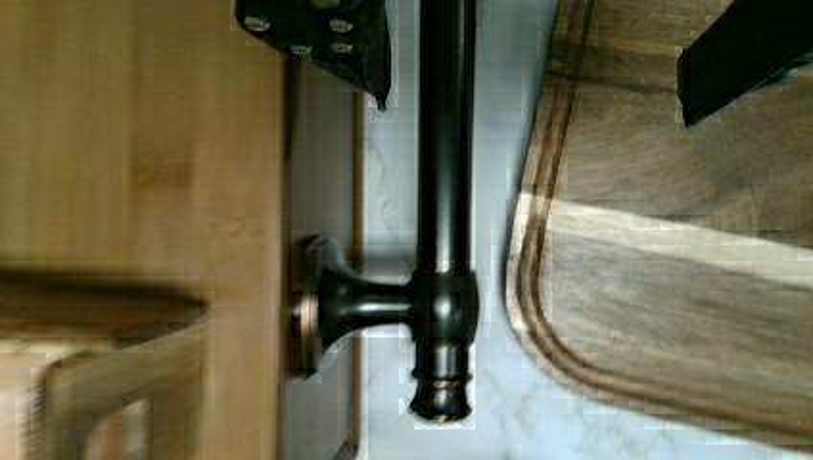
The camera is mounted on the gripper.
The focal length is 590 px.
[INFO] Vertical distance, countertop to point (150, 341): 6.1 inches.
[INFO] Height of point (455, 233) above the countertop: 3.1 inches.
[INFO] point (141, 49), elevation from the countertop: 4.8 inches.
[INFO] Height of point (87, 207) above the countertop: 4.8 inches.
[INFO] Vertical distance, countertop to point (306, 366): 3.8 inches.
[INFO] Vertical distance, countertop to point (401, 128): 0.0 inches.
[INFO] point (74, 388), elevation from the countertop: 7.1 inches.
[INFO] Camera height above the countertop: 11.8 inches.
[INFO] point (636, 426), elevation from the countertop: 0.0 inches.
